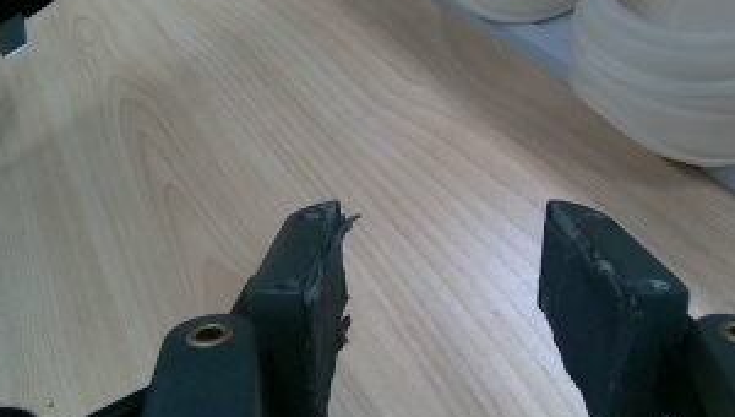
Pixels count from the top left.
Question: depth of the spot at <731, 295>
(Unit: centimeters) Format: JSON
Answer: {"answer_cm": 16.5}

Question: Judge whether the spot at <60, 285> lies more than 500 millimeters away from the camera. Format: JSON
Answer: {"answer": false}

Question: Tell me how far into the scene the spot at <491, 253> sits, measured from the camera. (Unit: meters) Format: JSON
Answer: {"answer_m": 0.201}

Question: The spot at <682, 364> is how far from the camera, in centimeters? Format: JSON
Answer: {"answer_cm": 6.9}

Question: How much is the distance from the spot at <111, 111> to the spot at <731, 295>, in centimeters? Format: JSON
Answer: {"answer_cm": 33.0}

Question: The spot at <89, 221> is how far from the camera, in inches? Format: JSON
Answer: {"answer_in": 11.2}

